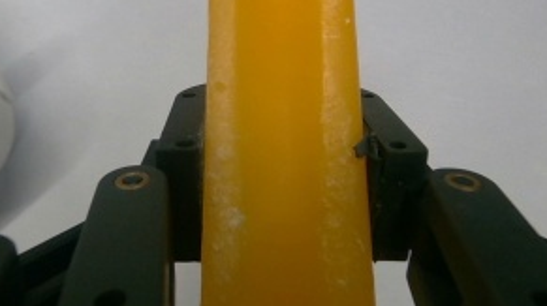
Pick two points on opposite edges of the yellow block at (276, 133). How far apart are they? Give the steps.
Physical size ≈ 3.2 cm
Edges: (205, 133), (361, 133)
Apparent size = 361 - 205 = 156 px
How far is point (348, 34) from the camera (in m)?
0.088
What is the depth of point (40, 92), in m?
0.222
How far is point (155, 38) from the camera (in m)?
0.232
